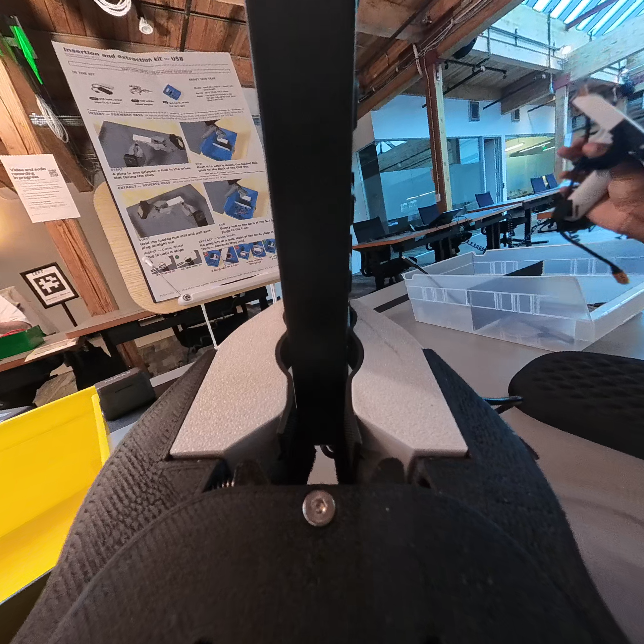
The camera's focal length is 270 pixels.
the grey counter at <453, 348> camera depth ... 41.2 cm.
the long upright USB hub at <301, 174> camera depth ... 6.6 cm.
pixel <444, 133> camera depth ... 412.4 cm.
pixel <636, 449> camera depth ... 19.6 cm.
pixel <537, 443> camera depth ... 22.6 cm.
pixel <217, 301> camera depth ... 175.3 cm.
